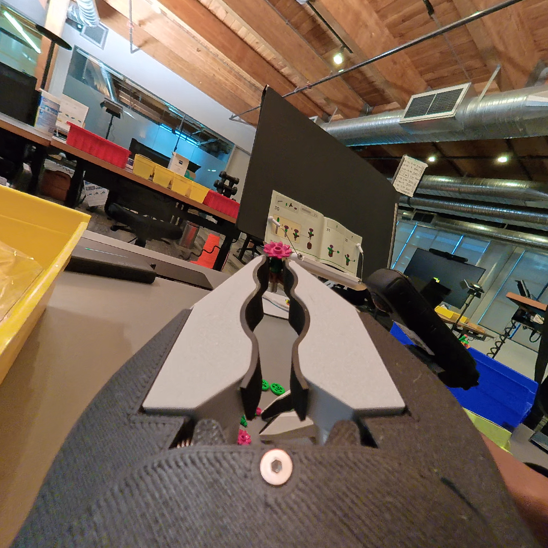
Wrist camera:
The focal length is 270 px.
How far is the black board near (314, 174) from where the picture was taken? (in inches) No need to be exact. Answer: approximately 22 in
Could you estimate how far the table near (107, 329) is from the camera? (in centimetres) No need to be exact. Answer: approximately 29 cm
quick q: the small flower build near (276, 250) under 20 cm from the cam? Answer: yes
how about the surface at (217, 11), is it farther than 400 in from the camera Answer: no
